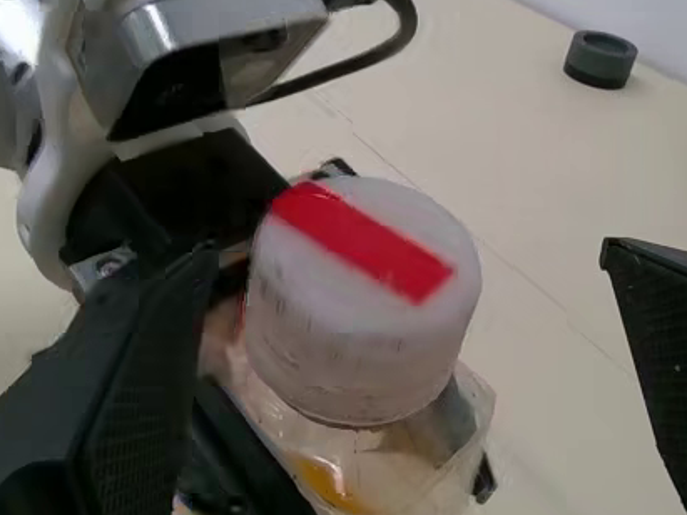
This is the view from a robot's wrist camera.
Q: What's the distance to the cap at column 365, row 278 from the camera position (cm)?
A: 9.9 centimeters
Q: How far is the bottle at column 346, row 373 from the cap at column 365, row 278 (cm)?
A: 1.5 centimeters
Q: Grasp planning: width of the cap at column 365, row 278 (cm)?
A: 3.5 centimeters
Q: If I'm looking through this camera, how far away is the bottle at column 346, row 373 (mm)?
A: 99 millimeters
